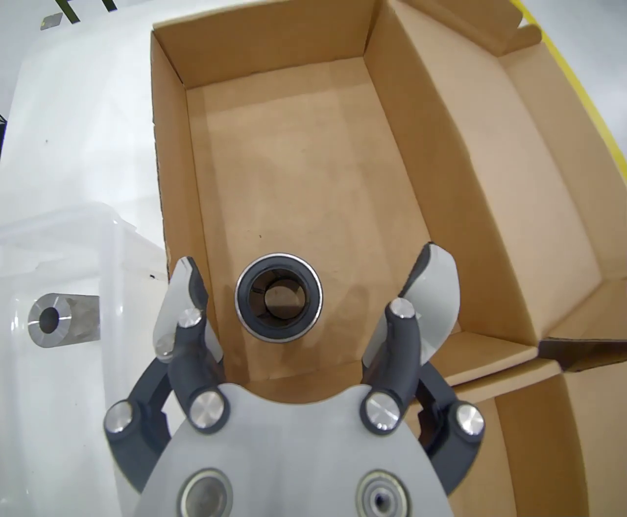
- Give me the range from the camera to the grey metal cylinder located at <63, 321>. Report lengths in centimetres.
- 15.0 centimetres
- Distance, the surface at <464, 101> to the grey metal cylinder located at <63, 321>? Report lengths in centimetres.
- 34.1 centimetres
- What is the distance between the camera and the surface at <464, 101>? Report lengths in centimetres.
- 18.0 centimetres
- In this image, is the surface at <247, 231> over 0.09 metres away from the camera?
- yes
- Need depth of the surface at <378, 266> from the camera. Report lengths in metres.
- 0.205 metres
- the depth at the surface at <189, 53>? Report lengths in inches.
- 8.3 inches
